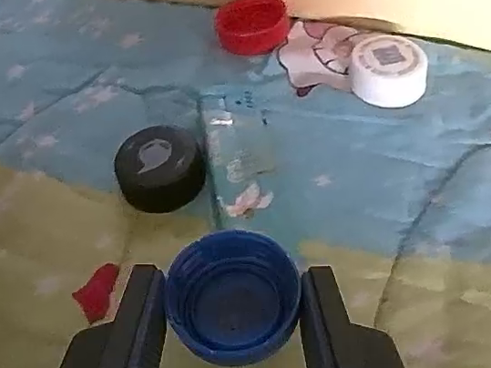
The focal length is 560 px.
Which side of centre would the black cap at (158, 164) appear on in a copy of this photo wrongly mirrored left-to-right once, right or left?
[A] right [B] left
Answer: [A] right
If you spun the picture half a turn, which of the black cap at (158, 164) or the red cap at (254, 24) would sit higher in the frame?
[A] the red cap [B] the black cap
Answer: [B] the black cap
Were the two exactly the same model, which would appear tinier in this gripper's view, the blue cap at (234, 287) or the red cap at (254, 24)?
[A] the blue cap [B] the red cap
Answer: [B] the red cap
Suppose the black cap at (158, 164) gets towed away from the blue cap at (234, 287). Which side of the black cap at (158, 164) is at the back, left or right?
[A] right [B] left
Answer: [A] right
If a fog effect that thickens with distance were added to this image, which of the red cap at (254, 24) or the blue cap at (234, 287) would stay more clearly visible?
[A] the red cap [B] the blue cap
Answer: [B] the blue cap
